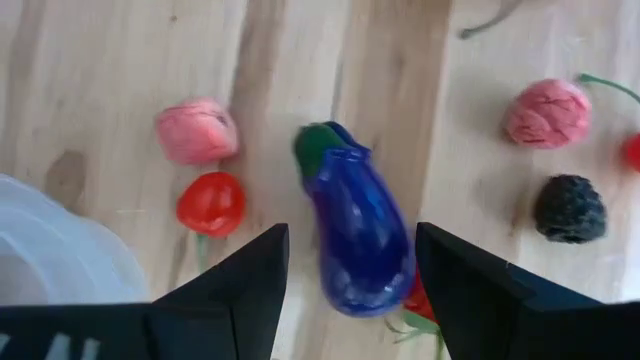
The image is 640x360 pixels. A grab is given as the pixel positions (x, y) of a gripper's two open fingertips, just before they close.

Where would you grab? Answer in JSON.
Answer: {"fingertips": [[151, 179], [269, 162]]}

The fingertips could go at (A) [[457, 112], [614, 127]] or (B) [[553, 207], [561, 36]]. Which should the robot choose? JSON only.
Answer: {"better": "A", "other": "blocked"}

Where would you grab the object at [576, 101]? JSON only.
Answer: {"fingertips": [[461, 111], [610, 122]]}

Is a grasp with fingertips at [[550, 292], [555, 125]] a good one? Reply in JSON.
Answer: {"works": false, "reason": "blocked"}

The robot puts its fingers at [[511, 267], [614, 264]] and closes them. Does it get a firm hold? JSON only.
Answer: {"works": false, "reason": "misses"}

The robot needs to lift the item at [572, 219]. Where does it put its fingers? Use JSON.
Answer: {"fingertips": [[505, 213], [608, 203]]}

